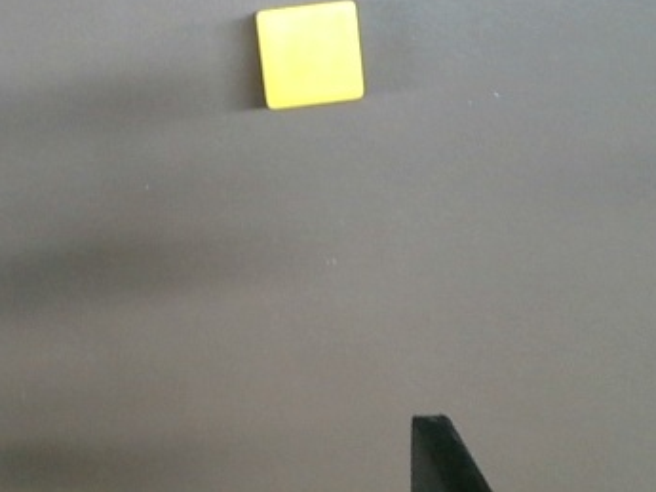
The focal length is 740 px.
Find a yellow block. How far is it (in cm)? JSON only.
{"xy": [308, 42], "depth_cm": 36.6}
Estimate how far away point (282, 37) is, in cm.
36.6
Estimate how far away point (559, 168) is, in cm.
42.0
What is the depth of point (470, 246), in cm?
43.0
